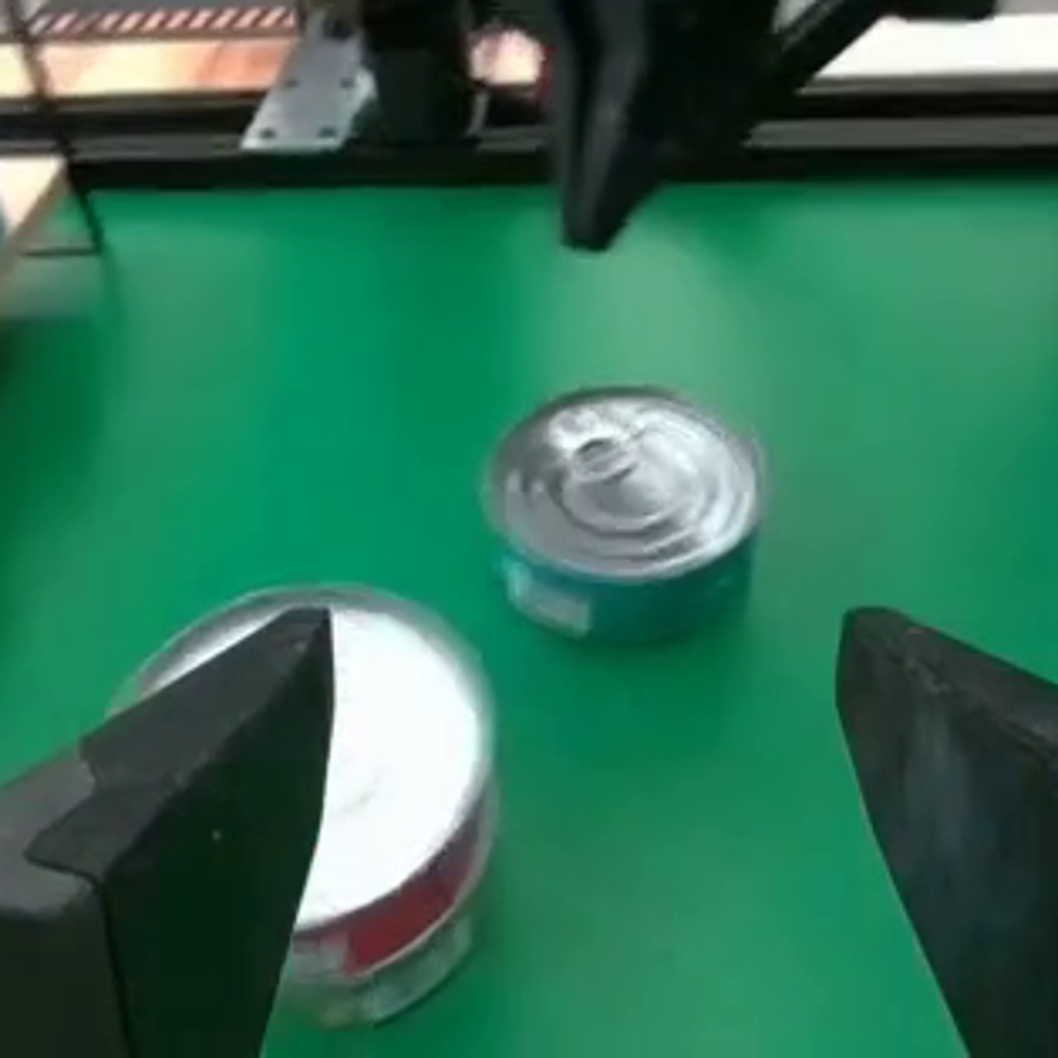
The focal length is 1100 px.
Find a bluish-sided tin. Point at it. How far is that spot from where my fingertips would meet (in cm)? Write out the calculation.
Where the fingertips would meet: pixel (592, 652), depth ≈ 11.0 cm
Bluish-sided tin: pixel (628, 483), depth ≈ 32.5 cm
Forward = object depth - fingertip depth = 32.5 - 11.0 = 21.5 cm
Right of the fingertips ≈ 3.1 cm
Down from the fingertips ≈ -1.3 cm
Distance = √(forward² + right² + down²) = √(21.5² + 3.1² + (-1.3)²) = 21.8 cm
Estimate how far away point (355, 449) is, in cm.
39.9
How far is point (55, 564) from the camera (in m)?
0.369
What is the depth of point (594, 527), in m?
0.317
